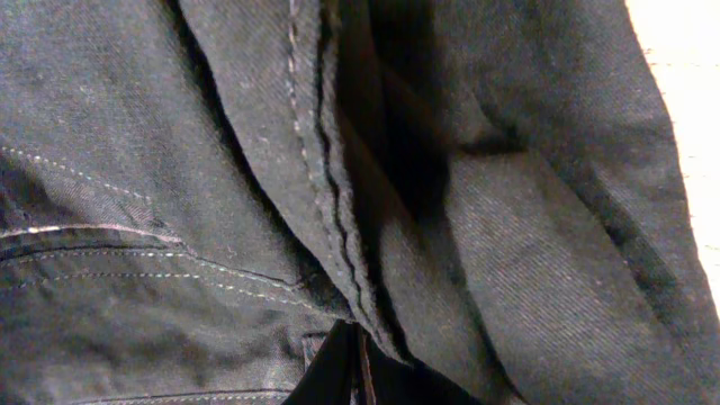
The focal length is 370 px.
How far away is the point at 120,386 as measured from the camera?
5.15 inches

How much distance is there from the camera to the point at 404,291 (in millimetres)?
75

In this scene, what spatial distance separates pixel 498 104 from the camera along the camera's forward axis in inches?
3.43

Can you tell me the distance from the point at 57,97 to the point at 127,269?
0.059 metres

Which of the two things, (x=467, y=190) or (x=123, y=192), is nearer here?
(x=467, y=190)

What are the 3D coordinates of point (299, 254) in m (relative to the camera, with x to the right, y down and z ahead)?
(-0.016, 0.015, 0.100)

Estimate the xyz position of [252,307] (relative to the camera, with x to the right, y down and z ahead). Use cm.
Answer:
(-3.3, 3.4, 11.5)

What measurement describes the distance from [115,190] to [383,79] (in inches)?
3.64

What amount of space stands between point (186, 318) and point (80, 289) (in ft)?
0.143

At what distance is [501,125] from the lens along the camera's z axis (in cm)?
8.7

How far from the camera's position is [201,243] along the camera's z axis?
10.9 centimetres

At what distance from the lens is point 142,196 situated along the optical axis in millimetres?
113

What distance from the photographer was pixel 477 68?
0.085 m

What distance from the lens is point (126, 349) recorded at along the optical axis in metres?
0.131

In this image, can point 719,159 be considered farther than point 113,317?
No

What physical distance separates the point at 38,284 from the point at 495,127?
164 millimetres

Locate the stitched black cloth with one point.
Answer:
[169,169]

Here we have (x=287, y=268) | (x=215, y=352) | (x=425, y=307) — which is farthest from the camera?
(x=215, y=352)
